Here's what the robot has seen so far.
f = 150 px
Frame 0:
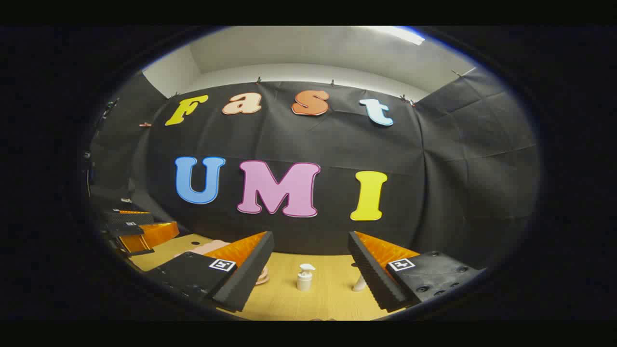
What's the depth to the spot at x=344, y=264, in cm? 62.2
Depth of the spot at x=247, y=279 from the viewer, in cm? 6.5
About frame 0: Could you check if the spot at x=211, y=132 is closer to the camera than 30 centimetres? no
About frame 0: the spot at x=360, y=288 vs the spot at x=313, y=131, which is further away spot at x=313, y=131
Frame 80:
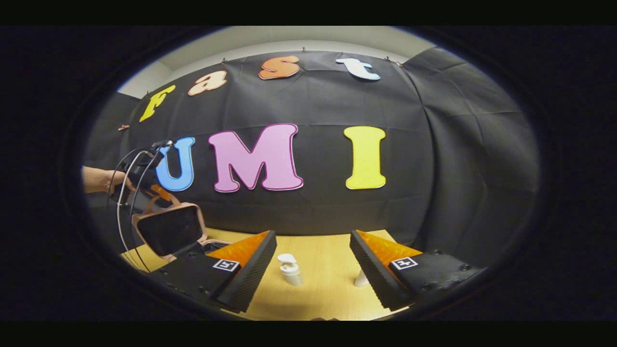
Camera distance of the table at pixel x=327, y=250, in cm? 51.4
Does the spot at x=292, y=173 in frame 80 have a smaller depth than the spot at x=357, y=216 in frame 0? yes
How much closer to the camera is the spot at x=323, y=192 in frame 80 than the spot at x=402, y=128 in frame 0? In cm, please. 10.4
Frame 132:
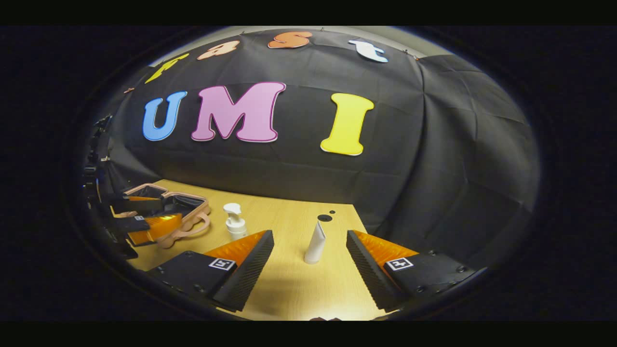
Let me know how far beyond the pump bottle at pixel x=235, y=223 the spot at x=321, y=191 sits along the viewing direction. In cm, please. 32.0
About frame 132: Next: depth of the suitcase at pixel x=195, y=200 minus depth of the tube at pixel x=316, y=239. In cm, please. 12.7
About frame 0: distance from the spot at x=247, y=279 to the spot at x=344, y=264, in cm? 71.7
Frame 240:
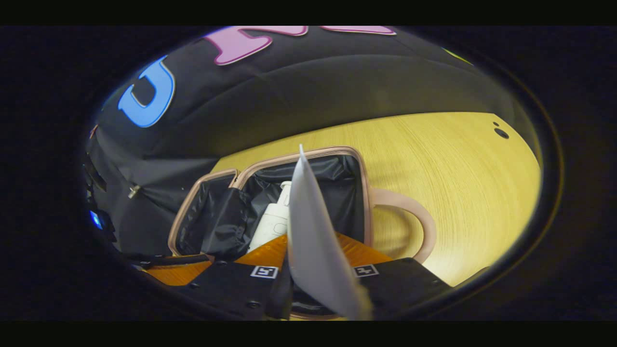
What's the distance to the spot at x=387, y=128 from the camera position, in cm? 27.4
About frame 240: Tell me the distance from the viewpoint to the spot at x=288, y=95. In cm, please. 25.9
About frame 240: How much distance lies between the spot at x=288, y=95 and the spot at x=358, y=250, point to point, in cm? 33.5
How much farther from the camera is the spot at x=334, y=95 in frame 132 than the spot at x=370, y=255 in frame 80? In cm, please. 32.4
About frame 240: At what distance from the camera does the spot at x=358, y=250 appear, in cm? 9.4
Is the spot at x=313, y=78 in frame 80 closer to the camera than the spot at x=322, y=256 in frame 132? no
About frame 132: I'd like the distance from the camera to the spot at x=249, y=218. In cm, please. 45.6
